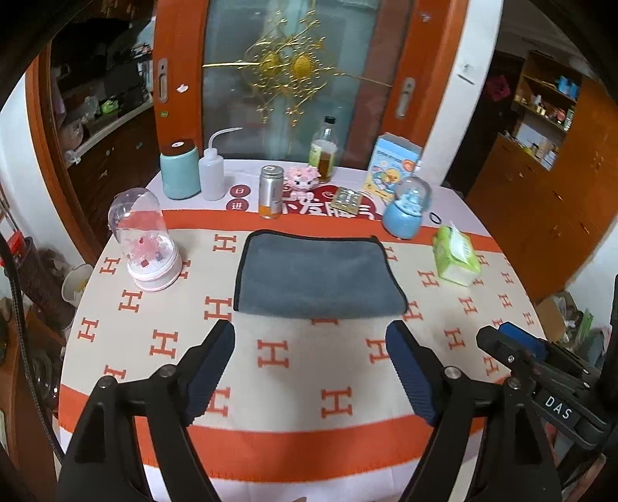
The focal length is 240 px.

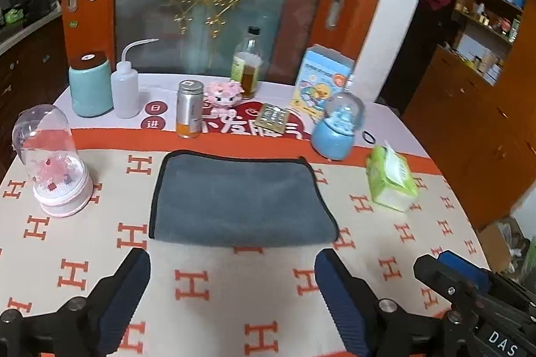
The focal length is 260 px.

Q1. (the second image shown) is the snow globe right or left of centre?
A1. left

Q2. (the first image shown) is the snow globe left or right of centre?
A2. left

